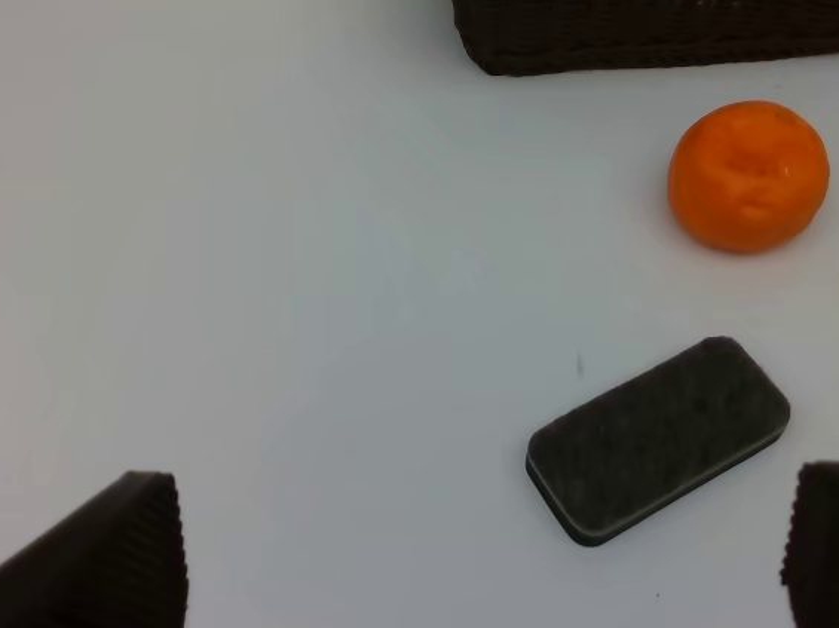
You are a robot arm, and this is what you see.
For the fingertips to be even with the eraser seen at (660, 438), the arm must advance 22.0 centimeters.
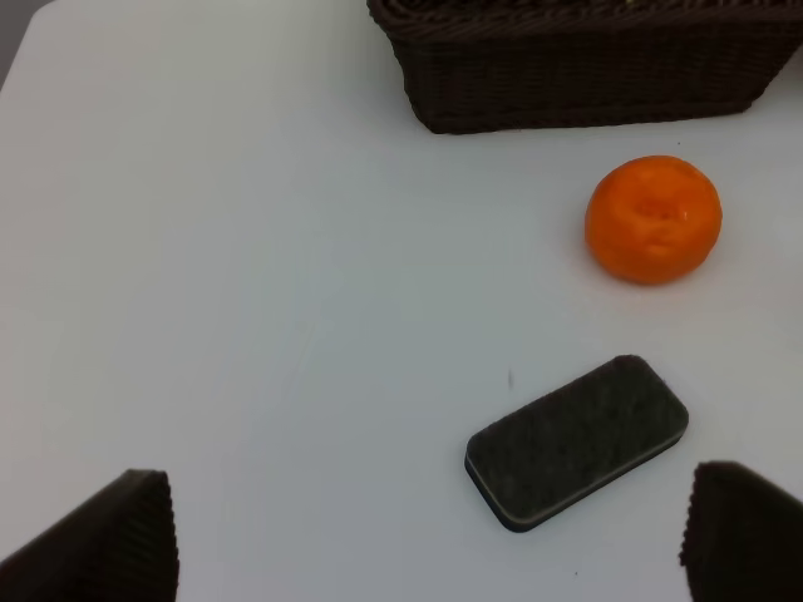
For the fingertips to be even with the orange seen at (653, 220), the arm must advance 30.2 centimeters.
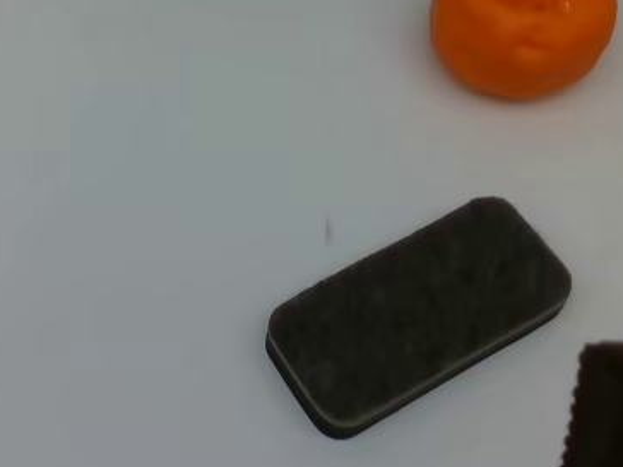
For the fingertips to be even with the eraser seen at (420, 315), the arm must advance 21.9 centimeters.
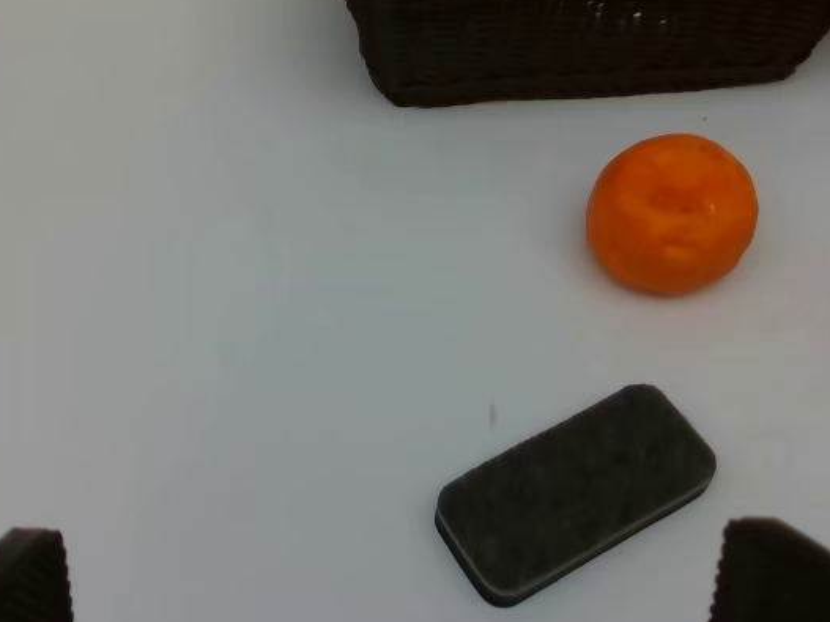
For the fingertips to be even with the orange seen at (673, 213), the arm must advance 30.3 centimeters.
